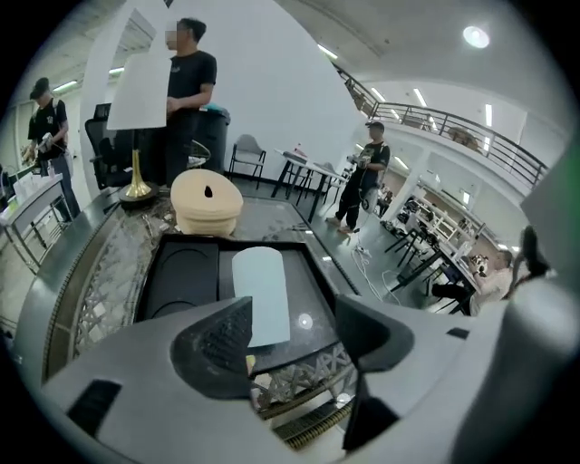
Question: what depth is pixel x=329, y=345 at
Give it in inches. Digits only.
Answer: 7.2

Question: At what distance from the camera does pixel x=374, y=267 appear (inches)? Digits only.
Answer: 66.1

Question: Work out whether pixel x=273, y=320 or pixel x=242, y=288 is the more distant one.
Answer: pixel x=242, y=288

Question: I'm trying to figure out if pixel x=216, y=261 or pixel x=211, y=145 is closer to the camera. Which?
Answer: pixel x=216, y=261

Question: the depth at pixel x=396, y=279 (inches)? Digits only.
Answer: 64.0

